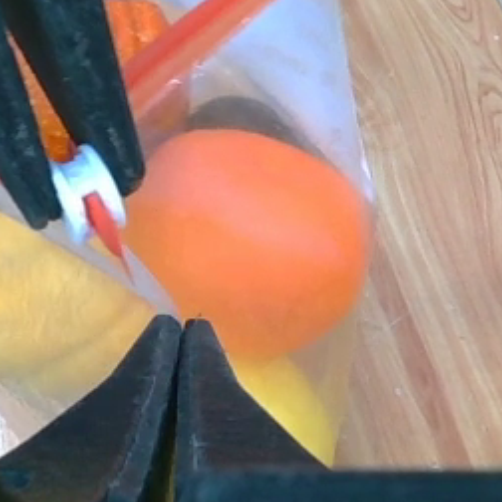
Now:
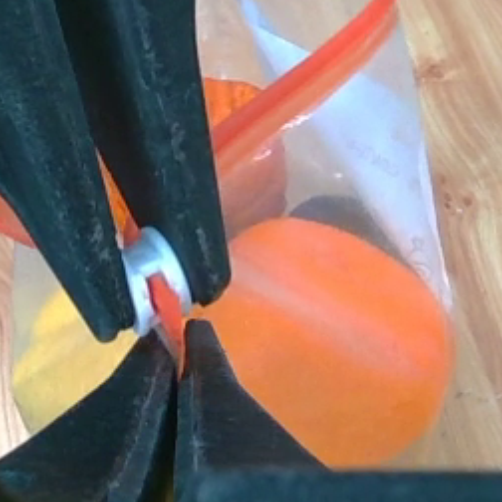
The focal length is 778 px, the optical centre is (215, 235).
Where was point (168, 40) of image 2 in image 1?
moved
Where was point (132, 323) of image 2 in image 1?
moved
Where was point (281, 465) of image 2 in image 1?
on the gripper
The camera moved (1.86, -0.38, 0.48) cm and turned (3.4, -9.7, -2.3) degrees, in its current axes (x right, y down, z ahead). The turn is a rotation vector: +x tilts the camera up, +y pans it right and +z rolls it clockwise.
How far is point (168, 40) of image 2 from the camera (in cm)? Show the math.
Match in image 1: it moved, so can't triangulate
Depth by eye: about 10.2 cm
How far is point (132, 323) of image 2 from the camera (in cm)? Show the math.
Match in image 1: it moved, so can't triangulate
Depth by eye: about 12.1 cm
